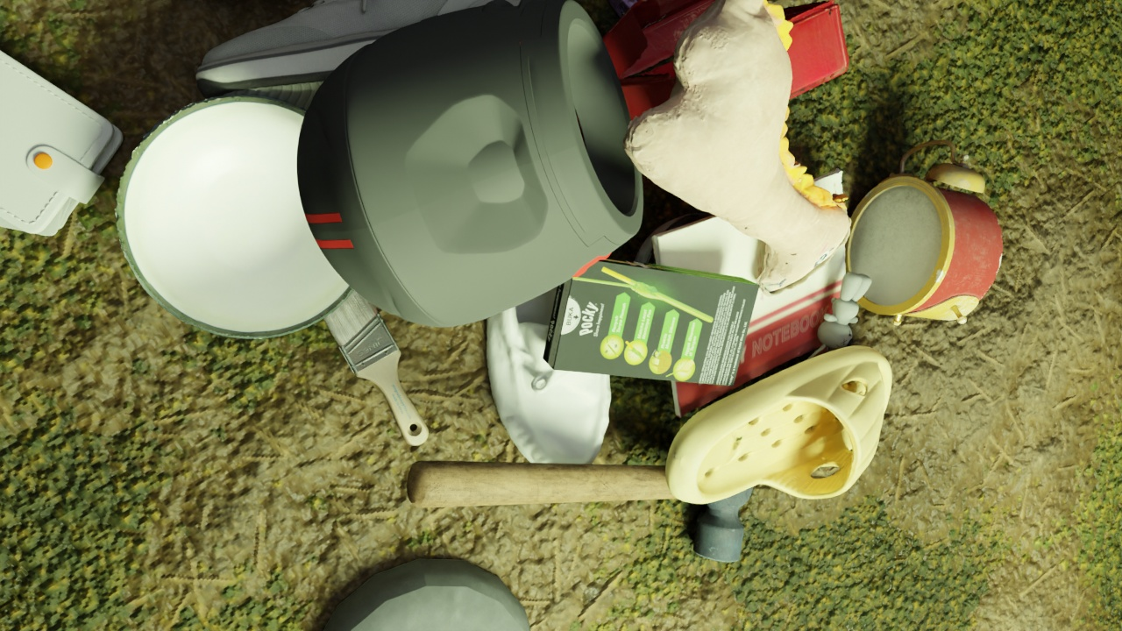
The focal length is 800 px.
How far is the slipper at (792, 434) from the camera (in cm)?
64.2
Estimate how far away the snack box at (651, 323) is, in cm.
58.6
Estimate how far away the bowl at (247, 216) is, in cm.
53.6
